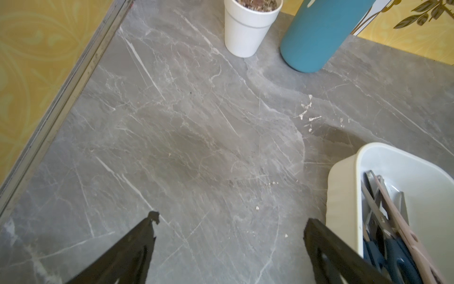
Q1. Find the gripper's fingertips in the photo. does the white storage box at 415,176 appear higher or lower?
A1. higher

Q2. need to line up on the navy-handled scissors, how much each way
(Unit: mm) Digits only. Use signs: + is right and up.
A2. (201, -121)

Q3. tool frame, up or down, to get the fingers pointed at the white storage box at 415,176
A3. down

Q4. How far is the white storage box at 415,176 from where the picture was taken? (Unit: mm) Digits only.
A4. 237

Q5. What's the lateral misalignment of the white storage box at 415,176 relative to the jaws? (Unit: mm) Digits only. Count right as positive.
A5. 280

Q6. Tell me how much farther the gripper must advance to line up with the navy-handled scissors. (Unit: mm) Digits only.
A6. 44

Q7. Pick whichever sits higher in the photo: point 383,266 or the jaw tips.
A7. the jaw tips

